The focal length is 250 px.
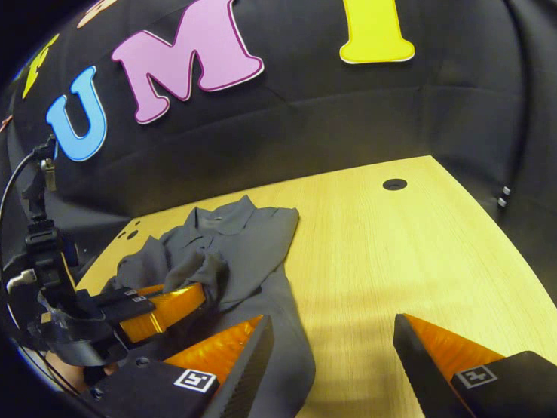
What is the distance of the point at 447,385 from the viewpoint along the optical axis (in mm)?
50

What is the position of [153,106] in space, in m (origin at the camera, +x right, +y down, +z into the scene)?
(-0.319, -0.276, 0.485)

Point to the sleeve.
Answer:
(200, 265)

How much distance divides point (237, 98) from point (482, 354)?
579 mm

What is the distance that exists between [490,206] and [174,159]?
904 millimetres

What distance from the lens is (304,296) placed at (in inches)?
12.05

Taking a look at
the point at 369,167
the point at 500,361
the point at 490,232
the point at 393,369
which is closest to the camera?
the point at 500,361

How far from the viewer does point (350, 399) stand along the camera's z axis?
161mm

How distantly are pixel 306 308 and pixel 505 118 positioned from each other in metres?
0.660

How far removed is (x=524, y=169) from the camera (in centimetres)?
34.7

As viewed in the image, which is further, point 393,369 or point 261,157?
point 261,157

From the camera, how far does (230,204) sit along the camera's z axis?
0.602m

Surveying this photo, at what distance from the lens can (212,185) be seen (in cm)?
68.2

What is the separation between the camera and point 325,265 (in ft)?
1.135

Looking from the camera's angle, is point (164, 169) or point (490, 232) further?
point (164, 169)

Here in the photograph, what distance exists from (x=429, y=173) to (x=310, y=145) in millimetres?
296

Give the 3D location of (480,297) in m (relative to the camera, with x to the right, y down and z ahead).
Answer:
(0.234, 0.122, 0.195)

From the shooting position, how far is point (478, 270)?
228mm
